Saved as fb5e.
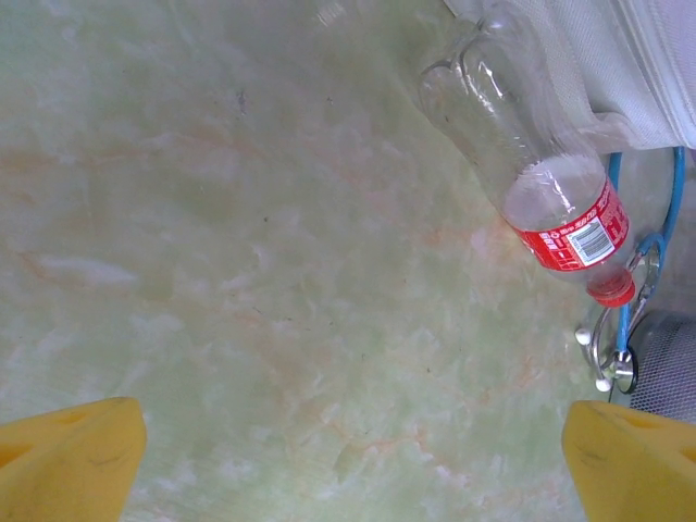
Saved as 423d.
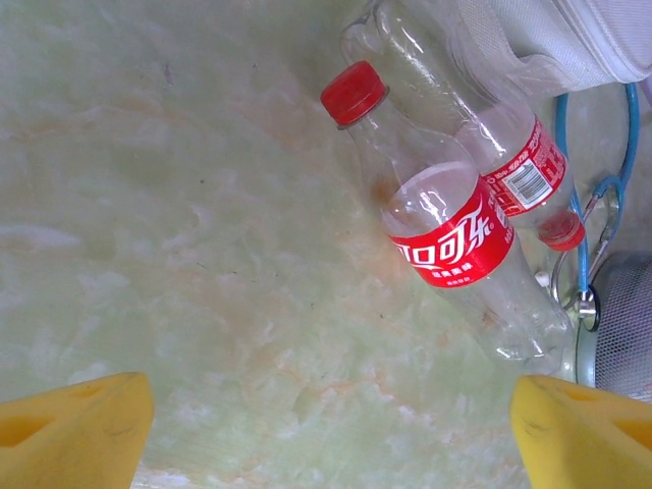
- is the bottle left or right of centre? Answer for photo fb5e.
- right
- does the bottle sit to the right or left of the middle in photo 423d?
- right
